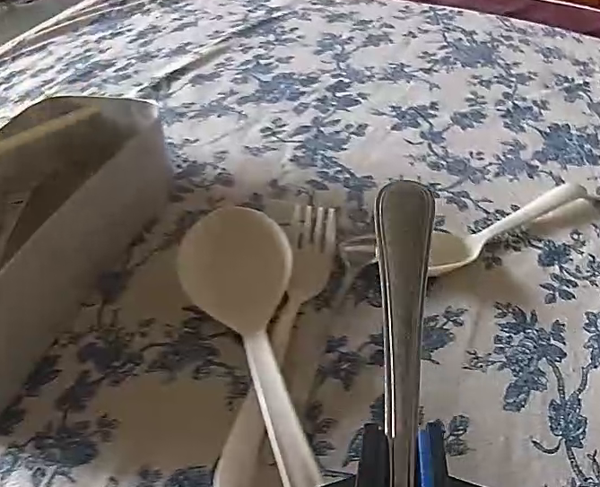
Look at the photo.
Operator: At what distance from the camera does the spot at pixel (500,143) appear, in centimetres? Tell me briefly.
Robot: The spot at pixel (500,143) sits about 36.1 centimeters away.
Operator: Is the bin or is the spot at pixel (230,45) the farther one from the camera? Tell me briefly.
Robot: That would be the spot at pixel (230,45).
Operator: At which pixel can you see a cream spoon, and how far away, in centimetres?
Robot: (234,258), 26.7 centimeters
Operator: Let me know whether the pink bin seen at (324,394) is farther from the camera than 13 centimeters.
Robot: I can't tell, because I don't see any pink bin.
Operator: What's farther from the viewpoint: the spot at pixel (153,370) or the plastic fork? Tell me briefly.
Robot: the plastic fork
